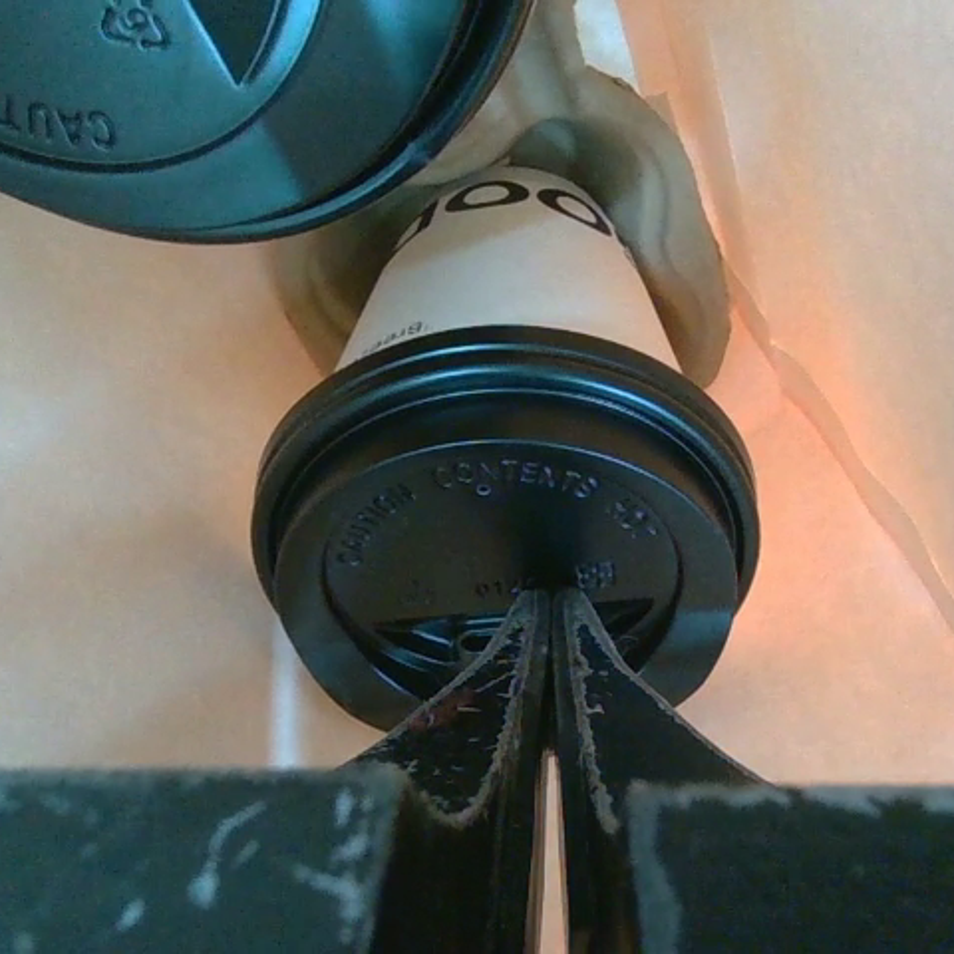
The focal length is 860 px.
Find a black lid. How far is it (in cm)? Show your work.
Location: (507, 462)
Edges: (255, 543), (754, 498)
Size in the image = √((754 − 255)² + (543 − 498)²) = 501 px
Physical size ≈ 8.1 cm
Depth = focal length × physical size / size in the image = 860 × 8.1 / 501 = 13.9 cm
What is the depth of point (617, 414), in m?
0.130
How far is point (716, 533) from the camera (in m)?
0.136
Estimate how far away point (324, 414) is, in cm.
12.8
